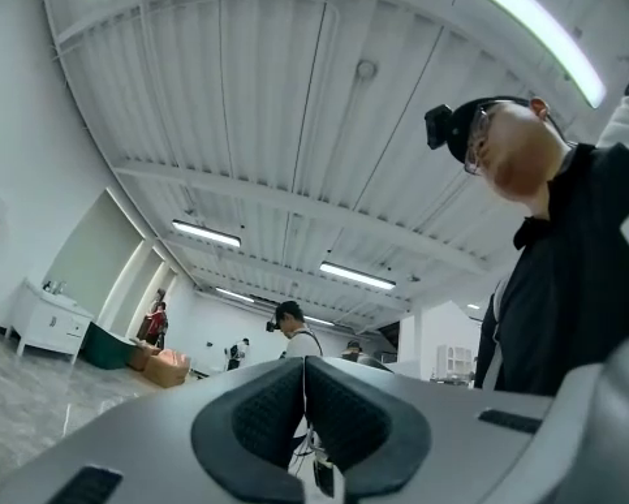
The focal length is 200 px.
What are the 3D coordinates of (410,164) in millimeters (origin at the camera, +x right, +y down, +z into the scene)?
(884, -805, 1649)

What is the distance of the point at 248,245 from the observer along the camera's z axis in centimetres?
348.6

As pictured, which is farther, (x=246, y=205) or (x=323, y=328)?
(x=323, y=328)

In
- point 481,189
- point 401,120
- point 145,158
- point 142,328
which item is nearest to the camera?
point 401,120

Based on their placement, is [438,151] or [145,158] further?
[145,158]

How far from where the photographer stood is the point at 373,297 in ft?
13.25

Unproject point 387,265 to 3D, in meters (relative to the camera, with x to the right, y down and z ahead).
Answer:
(1.184, 0.203, 3.094)

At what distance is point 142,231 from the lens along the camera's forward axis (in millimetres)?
3250

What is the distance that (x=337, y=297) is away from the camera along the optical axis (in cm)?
461.1

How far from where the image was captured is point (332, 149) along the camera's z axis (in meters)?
1.70

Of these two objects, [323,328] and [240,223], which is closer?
[240,223]

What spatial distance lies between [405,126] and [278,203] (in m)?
1.45

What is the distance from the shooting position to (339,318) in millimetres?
4962

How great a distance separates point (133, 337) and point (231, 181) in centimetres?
444.3

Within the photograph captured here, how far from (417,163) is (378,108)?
24.02 inches

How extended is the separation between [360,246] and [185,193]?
8.963ft

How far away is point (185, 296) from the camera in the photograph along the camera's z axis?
462.2 cm

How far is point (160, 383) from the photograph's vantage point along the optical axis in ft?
8.66

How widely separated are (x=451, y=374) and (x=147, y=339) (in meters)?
7.32

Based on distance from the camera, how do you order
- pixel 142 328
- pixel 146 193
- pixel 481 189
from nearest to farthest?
pixel 481 189, pixel 146 193, pixel 142 328

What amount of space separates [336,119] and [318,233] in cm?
158.1

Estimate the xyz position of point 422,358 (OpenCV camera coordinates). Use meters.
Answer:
(2.000, 1.921, 3.068)

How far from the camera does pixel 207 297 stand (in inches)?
193.83
